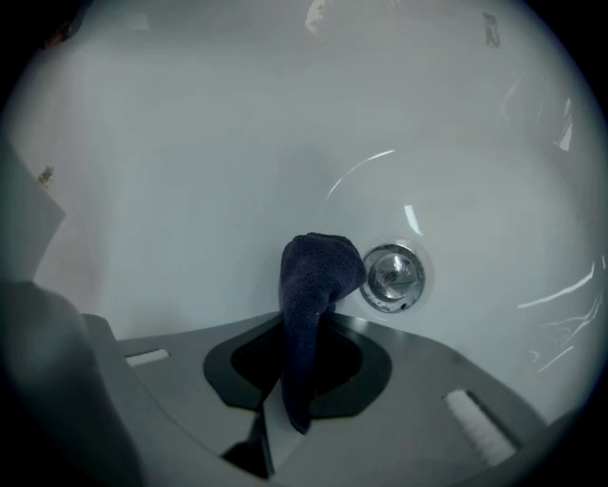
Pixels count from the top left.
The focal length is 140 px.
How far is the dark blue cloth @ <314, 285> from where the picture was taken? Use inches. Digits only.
3.5
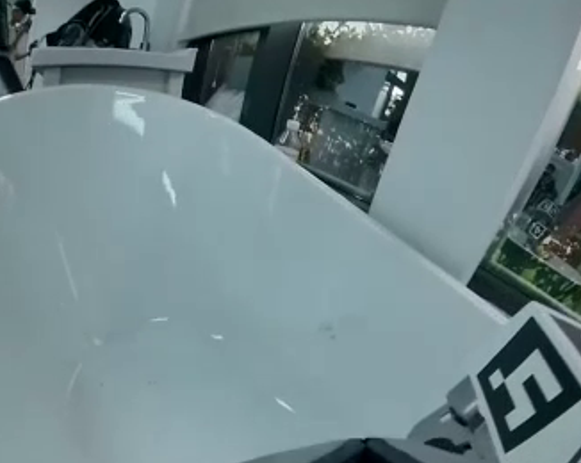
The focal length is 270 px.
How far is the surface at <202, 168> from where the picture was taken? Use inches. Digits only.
27.1
